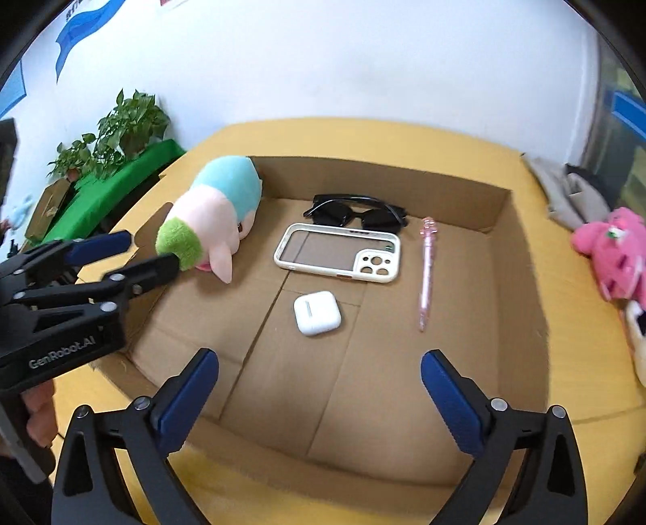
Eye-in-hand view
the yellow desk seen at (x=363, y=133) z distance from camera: 58.8 centimeters.
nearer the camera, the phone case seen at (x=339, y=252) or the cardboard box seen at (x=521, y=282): The cardboard box.
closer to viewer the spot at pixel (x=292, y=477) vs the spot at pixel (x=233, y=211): The spot at pixel (x=292, y=477).
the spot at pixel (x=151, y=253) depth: 27.8 centimeters.
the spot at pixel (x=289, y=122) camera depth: 72.2 centimeters.
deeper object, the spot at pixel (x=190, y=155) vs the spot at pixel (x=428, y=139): The spot at pixel (x=190, y=155).
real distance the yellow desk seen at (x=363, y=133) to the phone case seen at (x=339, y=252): 46.0 centimeters.
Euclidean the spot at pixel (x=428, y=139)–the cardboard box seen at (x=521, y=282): 53.9 centimeters.
